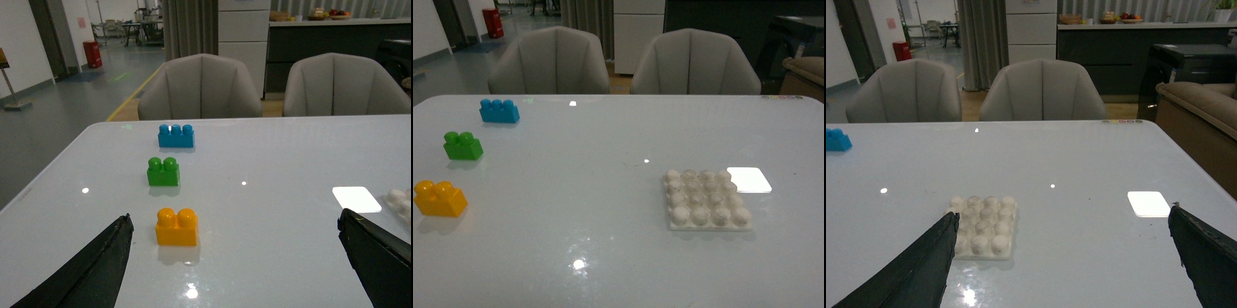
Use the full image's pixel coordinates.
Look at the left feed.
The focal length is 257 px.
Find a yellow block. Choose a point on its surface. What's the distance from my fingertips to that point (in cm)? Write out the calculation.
Where the fingertips would meet: pixel (228, 211), depth ~ 10.2 cm
Yellow block: pixel (176, 226), depth ~ 39.5 cm
Ahead = object depth - fingertip depth = 39.5 - 10.2 = 29.3 cm
Right of the fingertips ~ -5.3 cm
Down from the fingertips ~ 8.4 cm
Distance = sqrt(ahead**2 + right**2 + down**2) = sqrt(29.3**2 + (-5.3)**2 + 8.4**2) = 30.9 cm
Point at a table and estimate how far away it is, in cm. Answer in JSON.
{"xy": [275, 161], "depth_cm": 63.8}
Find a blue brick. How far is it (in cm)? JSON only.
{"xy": [176, 135], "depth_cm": 68.5}
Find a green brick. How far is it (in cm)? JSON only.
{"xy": [163, 172], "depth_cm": 53.4}
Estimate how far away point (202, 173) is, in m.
0.595
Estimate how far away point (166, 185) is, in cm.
55.2
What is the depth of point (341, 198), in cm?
49.9
